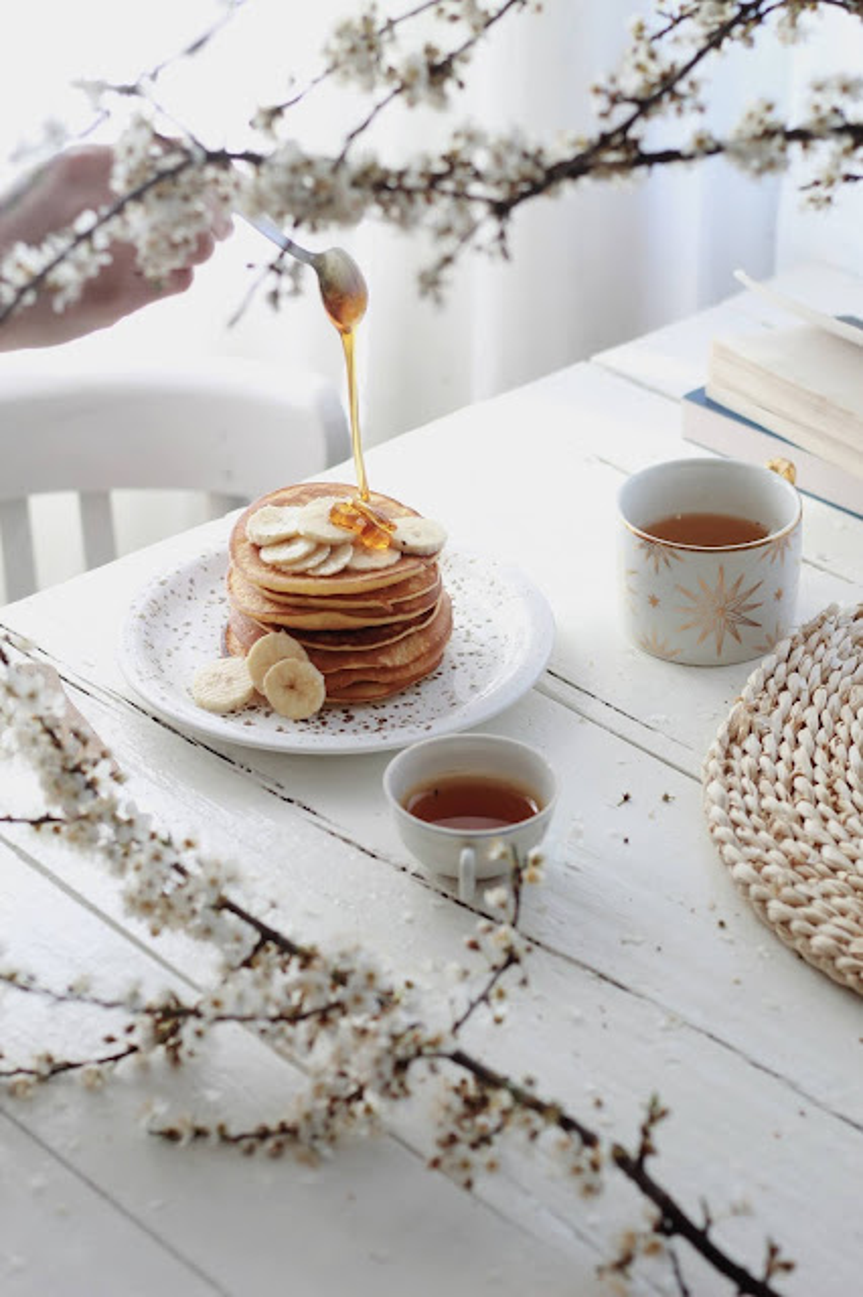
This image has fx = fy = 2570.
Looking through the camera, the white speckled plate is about 125 centimetres away.
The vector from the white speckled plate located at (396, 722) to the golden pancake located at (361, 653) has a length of 4 centimetres.
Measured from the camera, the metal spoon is 124 centimetres away.
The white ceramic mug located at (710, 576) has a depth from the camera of 127 centimetres.
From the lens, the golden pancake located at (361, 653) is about 126 centimetres away.
